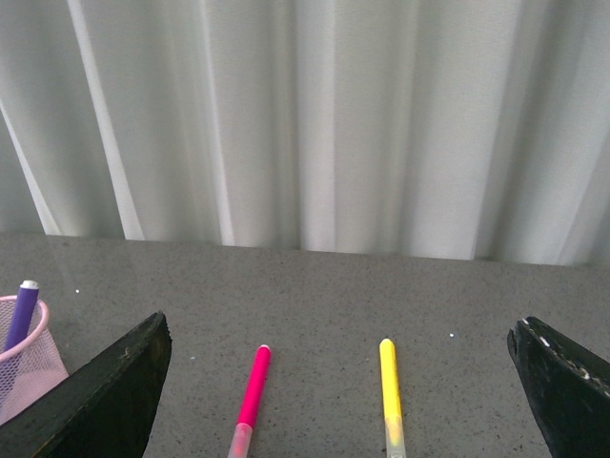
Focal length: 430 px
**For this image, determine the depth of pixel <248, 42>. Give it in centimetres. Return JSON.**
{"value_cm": 56.6}

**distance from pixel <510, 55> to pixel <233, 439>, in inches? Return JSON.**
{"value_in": 20.4}

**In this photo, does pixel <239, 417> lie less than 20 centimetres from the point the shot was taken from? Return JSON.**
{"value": false}

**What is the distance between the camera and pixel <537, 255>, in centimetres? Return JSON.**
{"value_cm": 66.4}

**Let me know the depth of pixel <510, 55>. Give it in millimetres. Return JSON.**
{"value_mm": 504}

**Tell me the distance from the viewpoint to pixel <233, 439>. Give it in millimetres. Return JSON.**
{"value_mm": 387}

